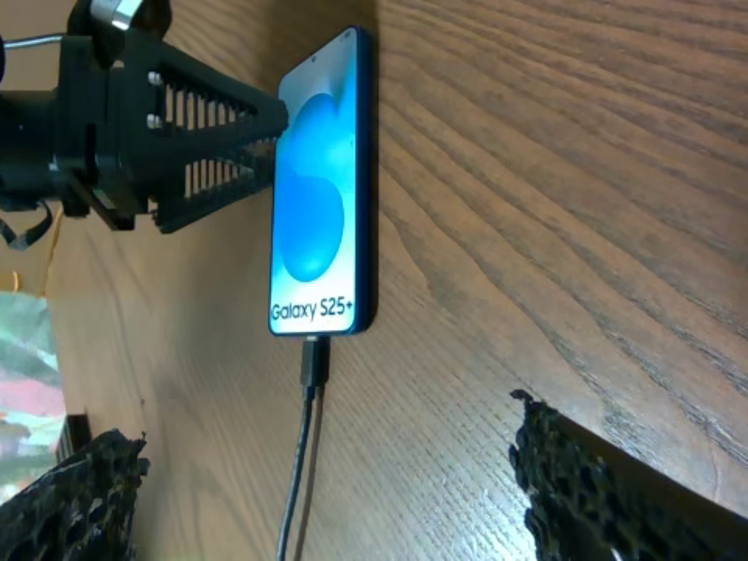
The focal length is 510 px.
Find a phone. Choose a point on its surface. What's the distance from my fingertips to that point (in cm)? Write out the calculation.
Where the fingertips would meet: pixel (305, 463), depth: about 9.5 cm
Phone: pixel (320, 239), depth: about 25.2 cm
Ahead = object depth - fingertip depth = 25.2 - 9.5 = 15.7 cm
Right of the fingertips: about 0.7 cm
Down from the fingertips: about -5.4 cm
Straight-line distance = sqrt(ahead^2 + right^2 + down^2) = sqrt(15.7^2 + 0.7^2 + (-5.4)^2) = 16.6 cm
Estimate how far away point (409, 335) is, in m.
0.214
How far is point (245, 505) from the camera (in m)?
0.298
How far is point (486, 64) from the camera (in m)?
0.198
